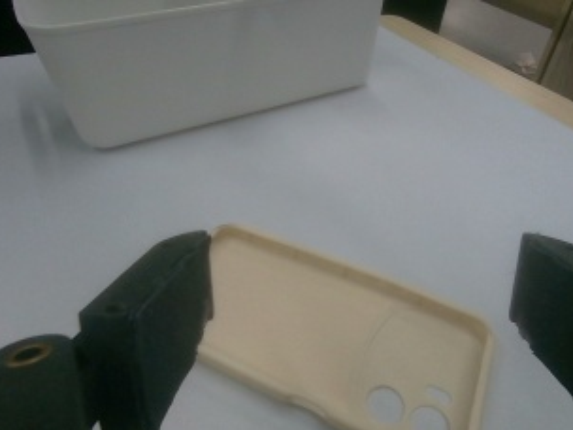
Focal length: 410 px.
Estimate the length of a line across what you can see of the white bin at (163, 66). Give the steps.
True size ~ 25.7 cm
Edge pixels: (48, 73), (366, 73)
Apparent size = 366 - 48 = 318 px
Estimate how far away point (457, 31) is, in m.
2.380
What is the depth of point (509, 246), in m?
0.262
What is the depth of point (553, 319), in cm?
8.2
